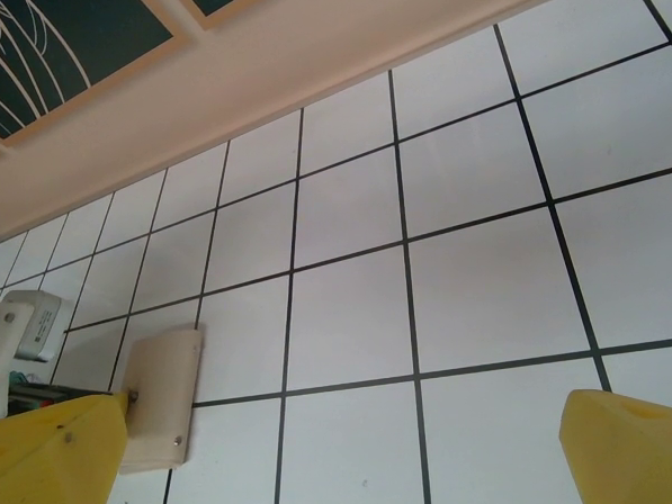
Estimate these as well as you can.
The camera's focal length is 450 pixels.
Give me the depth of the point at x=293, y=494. 27.9 cm.
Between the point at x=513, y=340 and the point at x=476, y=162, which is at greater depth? The point at x=476, y=162.
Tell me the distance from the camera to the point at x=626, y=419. 7.5 cm.
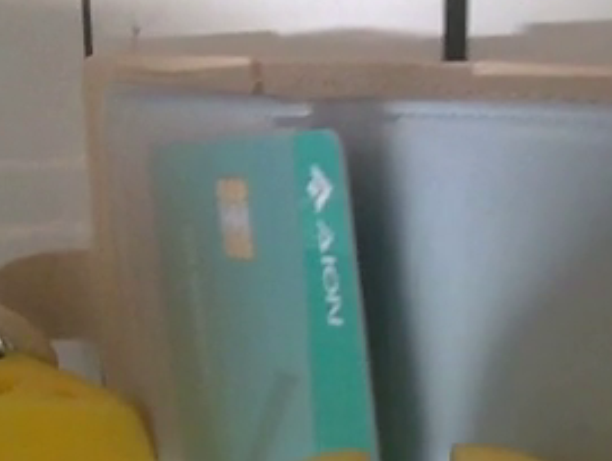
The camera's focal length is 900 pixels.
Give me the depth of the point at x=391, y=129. 10.4 cm.
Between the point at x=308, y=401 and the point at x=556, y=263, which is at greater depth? The point at x=308, y=401.
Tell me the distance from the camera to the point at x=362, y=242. 11.0 cm.
